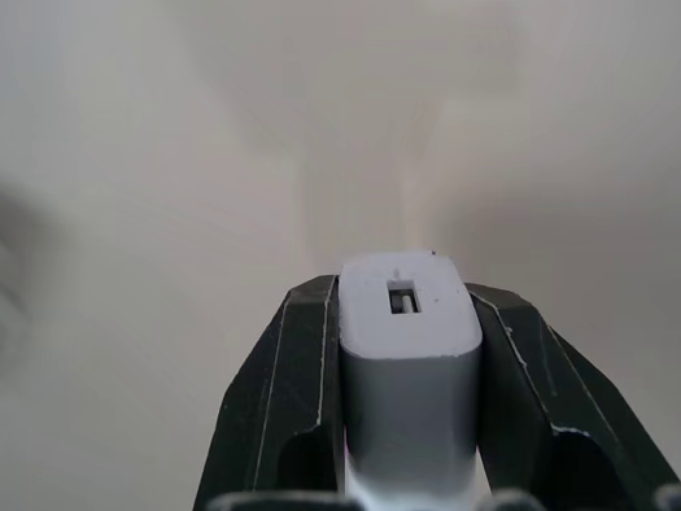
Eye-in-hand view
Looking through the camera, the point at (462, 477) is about 8cm away.
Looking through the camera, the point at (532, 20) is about 13cm away.
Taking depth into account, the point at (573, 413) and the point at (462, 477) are 3cm apart.
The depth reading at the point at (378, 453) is 8cm.
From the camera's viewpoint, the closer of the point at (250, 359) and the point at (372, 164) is the point at (250, 359).
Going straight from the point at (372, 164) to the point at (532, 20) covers 6cm.
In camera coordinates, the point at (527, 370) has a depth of 7cm.
